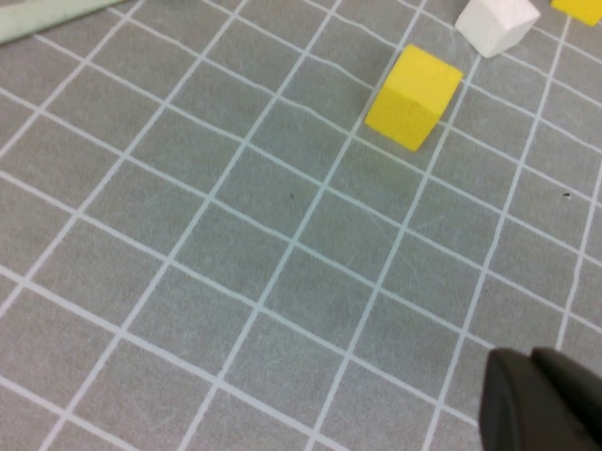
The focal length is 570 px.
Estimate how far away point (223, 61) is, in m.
0.332
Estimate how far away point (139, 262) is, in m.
0.271
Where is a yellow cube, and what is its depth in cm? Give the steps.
Pixel: (419, 88)
Opposite edges: (390, 138), (435, 58)
Size in pixels = √((435 − 390)² + (138 − 58)²) = 92 px
True size ≈ 4.9 cm
Depth = focal length × true size / size in pixels = 570 × 4.9 / 92 = 30.4 cm
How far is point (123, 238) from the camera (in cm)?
27.5
